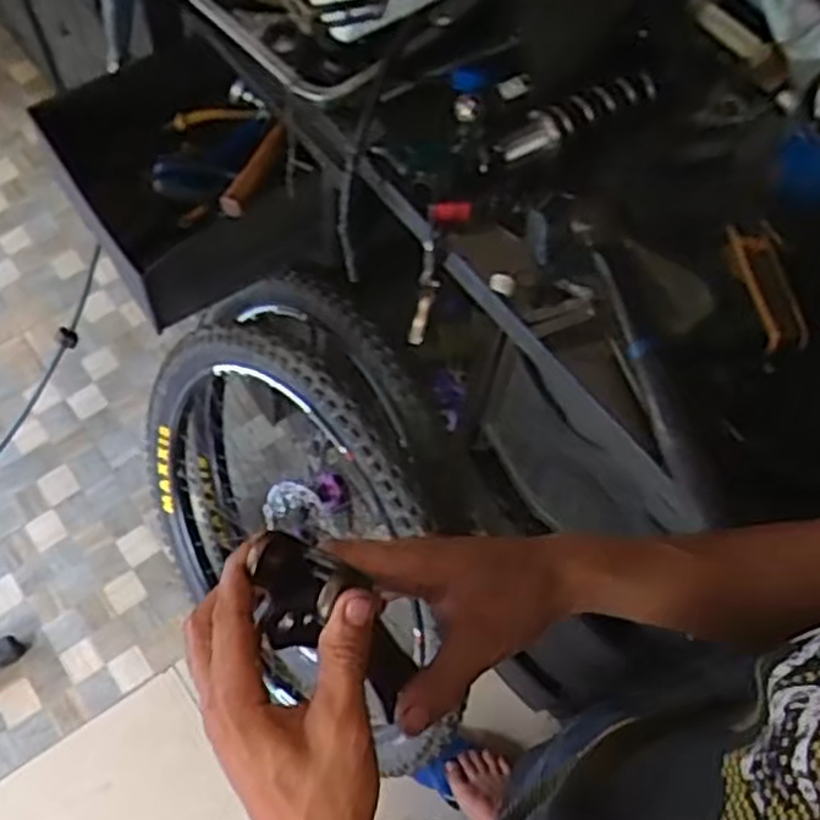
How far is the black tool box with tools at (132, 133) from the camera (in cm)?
105.4
